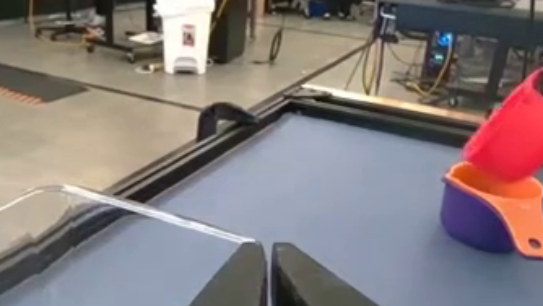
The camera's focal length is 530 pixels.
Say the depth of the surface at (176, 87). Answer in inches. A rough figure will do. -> approximately 152 in
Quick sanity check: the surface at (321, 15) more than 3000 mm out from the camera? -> yes
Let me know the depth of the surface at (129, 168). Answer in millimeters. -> approximately 2534 mm
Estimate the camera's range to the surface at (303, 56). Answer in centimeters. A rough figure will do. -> approximately 500 cm
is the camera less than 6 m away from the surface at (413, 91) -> yes
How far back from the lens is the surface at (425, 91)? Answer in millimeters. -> approximately 3544 mm
